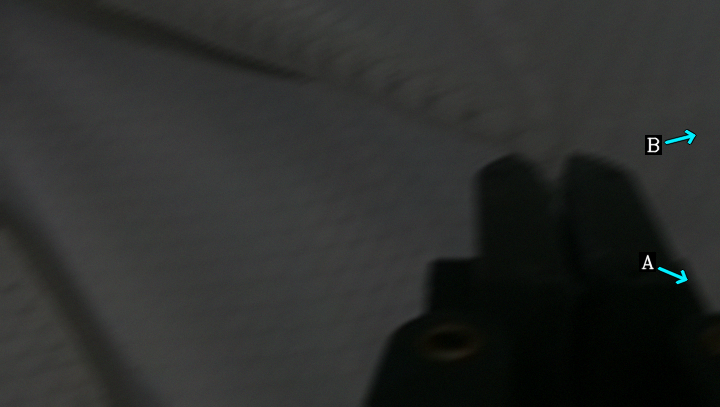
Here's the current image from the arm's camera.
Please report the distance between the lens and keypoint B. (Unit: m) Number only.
0.191

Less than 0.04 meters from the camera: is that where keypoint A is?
No.

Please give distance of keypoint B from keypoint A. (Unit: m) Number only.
0.129

